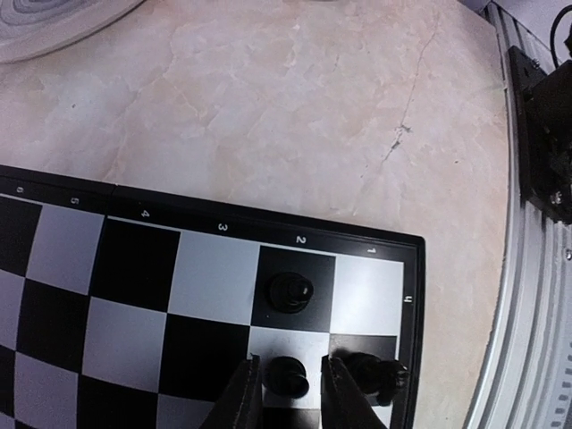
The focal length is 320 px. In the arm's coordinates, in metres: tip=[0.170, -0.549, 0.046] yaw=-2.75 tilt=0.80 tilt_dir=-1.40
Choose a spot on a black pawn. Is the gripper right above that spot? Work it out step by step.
Black pawn: at (290, 290)
Spot straight below the gripper: (281, 364)
Gap right in the picture ≈ 0.003 m
Gap up in the picture ≈ 0.028 m
Picture right, in the arm's axes = (cos(yaw), sin(yaw)) = (cos(-2.75), sin(-2.75)) = (-0.924, -0.382)
Picture up, in the arm's axes = (-sin(yaw), cos(yaw)) = (0.382, -0.924)
Move = gap right × picture right + gap up × picture up = 0.003 × (-0.924, -0.382) + 0.028 × (0.382, -0.924) = (0.008, -0.027) m
Goal = tip + move = (0.170, -0.549) + (0.008, -0.027) = (0.178, -0.576) m
Distance to move = √(0.008² + (-0.027)²) = 0.028 m
Lined up (within 0.02 m)? 0.028 ≥ 0.02, so no
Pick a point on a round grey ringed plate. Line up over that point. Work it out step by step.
Round grey ringed plate: at (48, 22)
Spot straight below the gripper: (281, 364)
Gap right in the picture ≈ -0.153 m
Gap up in the picture ≈ 0.181 m
Picture right, in the arm's axes = (cos(yaw), sin(yaw)) = (cos(-2.75), sin(-2.75)) = (-0.924, -0.382)
Picture up, in the arm's axes = (-sin(yaw), cos(yaw)) = (0.382, -0.924)
Move = gap right × picture right + gap up × picture up = -0.153 × (-0.924, -0.382) + 0.181 × (0.382, -0.924) = (0.211, -0.109) m
Goal = tip + move = (0.170, -0.549) + (0.211, -0.109) = (0.381, -0.658) m
Distance to move = √(0.211² + (-0.109)²) = 0.237 m
Lined up already (within 0.02 m)? 0.237 ≥ 0.02, so no
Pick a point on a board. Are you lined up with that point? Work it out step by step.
Board: at (134, 304)
Spot straight below the gripper: (281, 364)
Gap right in the picture ≈ -0.055 m
Gap up in the picture ≈ 0.021 m
Picture right, in the arm's axes = (cos(yaw), sin(yaw)) = (cos(-2.75), sin(-2.75)) = (-0.924, -0.382)
Picture up, in the arm's axes = (-sin(yaw), cos(yaw)) = (0.382, -0.924)
Move = gap right × picture right + gap up × picture up = -0.055 × (-0.924, -0.382) + 0.021 × (0.382, -0.924) = (0.059, 0.002) m
Goal = tip + move = (0.170, -0.549) + (0.059, 0.002) = (0.229, -0.547) m
Distance to move = √(0.059² + 0.002²) = 0.059 m
Lined up (within 0.02 m)? 0.059 ≥ 0.02, so no
